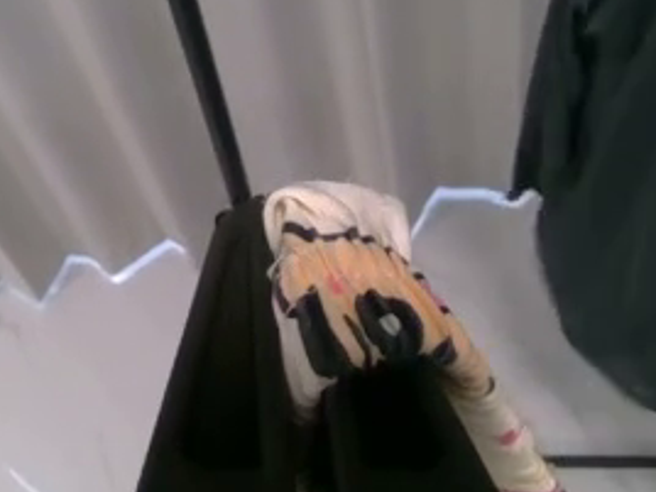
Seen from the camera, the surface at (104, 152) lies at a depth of 1402 mm.
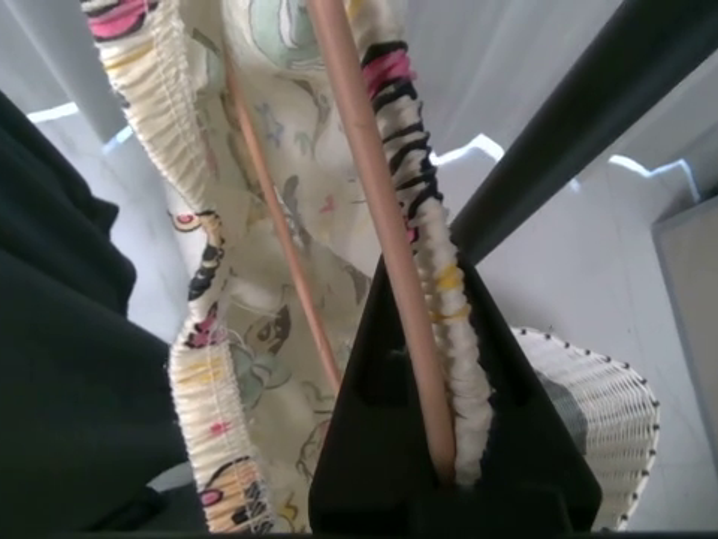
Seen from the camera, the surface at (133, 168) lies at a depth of 1127 mm.
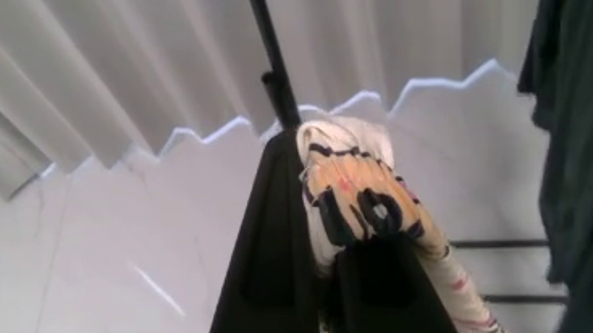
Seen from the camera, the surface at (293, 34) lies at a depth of 1458 mm.
